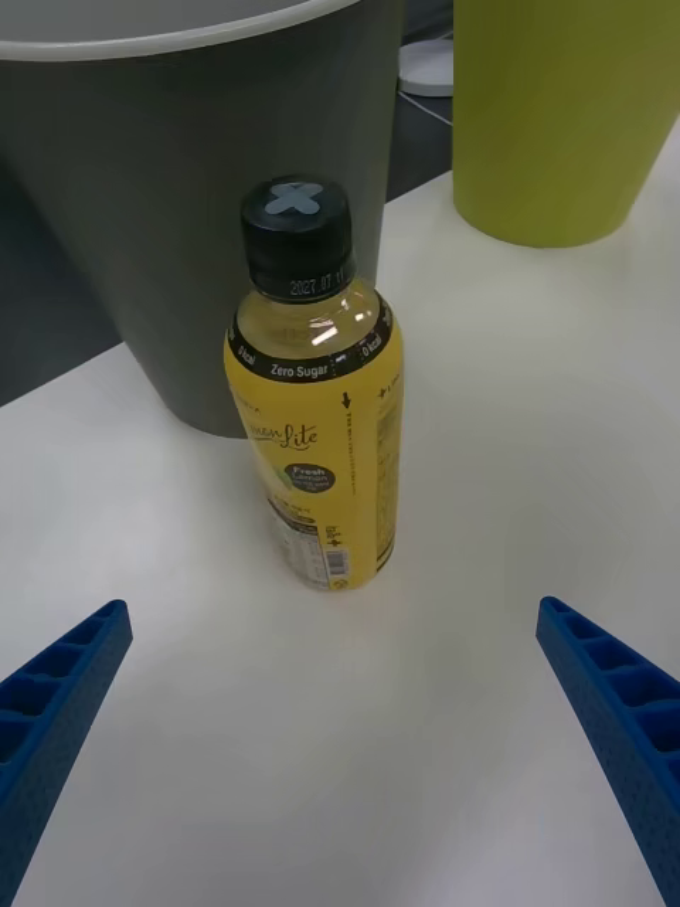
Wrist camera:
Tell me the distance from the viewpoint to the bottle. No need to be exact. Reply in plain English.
The depth is 17 cm.
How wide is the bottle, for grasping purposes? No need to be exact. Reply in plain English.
Roughly 6 cm.
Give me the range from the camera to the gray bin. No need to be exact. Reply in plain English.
21 cm or so.
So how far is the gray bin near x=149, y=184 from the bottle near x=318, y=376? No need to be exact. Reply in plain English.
About 11 cm.
